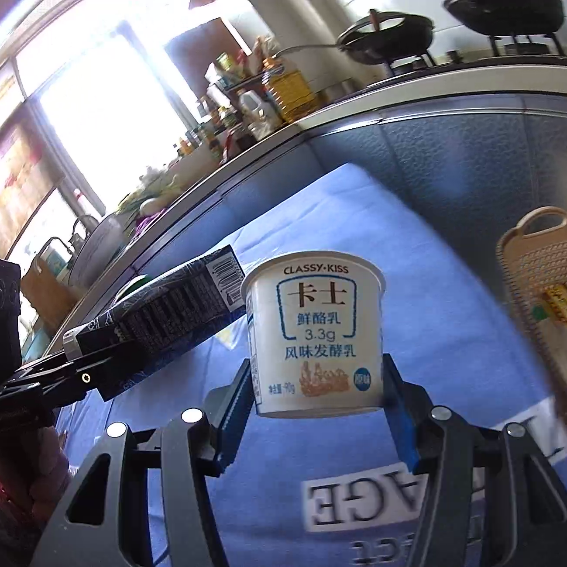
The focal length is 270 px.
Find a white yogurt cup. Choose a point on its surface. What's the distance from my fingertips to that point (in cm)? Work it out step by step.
Where the fingertips would meet: at (319, 371), depth ≈ 12.9 cm
White yogurt cup: at (312, 305), depth ≈ 9.1 cm
Ahead = object depth − fingertip depth = 9.1 − 12.9 = -3.8 cm
Right of the fingertips ≈ -0.3 cm
Down from the fingertips ≈ -3.4 cm
Distance = √(ahead² + right² + down²) = √((-3.8)² + (-0.3)² + (-3.4)²) = 5.1 cm
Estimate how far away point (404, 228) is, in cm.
22.7
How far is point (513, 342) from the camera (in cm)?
12.0
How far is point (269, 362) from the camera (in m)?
0.09
